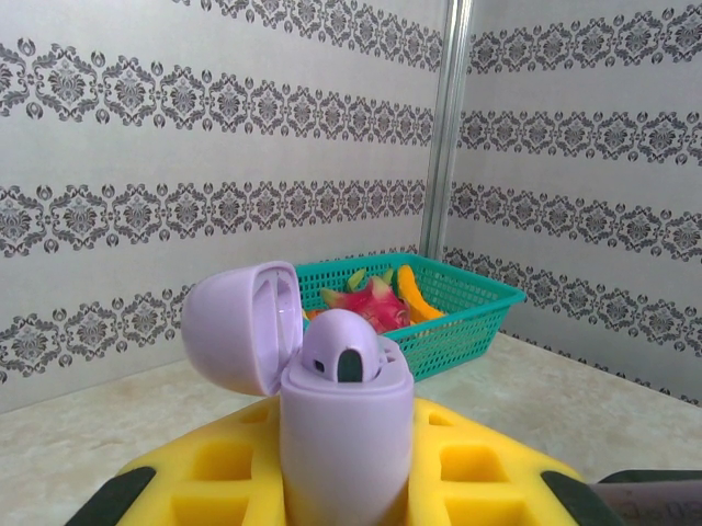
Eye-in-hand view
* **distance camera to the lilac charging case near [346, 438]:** 5.7 cm
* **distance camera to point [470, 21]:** 78.2 cm
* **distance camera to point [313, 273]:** 68.6 cm
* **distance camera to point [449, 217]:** 88.3 cm
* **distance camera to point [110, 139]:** 46.2 cm
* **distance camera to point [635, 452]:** 46.0 cm
